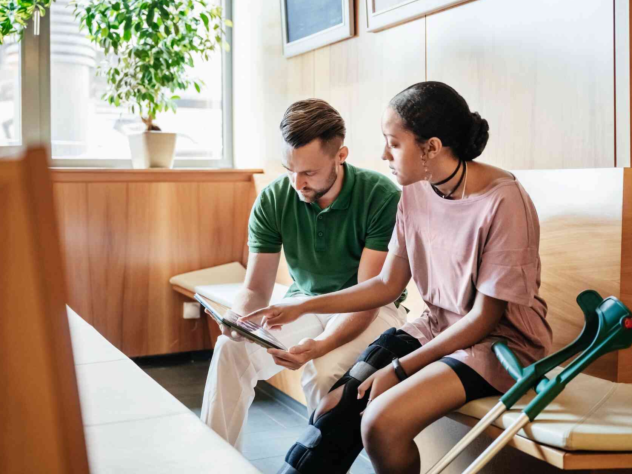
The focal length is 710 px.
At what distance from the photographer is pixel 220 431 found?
2024 millimetres

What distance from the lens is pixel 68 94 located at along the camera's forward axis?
4.31 m

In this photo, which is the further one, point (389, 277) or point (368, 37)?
point (368, 37)

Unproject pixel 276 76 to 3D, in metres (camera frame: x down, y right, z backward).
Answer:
(-0.90, -0.22, -4.01)

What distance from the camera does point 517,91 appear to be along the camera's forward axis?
7.51ft

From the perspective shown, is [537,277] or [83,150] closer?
[537,277]

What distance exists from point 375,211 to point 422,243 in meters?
0.37

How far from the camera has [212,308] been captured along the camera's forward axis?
6.27 feet

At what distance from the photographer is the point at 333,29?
334 centimetres

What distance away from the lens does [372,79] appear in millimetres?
3068

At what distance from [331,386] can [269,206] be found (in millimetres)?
697

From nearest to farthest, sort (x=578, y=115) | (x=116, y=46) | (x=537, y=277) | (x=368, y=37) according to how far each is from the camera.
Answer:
(x=537, y=277), (x=578, y=115), (x=368, y=37), (x=116, y=46)

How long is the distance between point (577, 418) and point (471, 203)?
56 cm

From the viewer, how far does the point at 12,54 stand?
4.17 m

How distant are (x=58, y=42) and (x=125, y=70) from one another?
61cm

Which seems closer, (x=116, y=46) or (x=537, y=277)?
(x=537, y=277)

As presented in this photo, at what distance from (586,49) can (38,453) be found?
1.91 m

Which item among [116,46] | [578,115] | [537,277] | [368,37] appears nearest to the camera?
[537,277]

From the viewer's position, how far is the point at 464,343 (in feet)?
5.55

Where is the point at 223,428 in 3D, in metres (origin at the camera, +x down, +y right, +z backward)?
(0.54, -0.26, -2.03)

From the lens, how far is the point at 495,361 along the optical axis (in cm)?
167

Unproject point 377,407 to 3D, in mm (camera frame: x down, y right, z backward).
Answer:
(390, 140, -1625)

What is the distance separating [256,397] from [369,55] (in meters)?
1.66
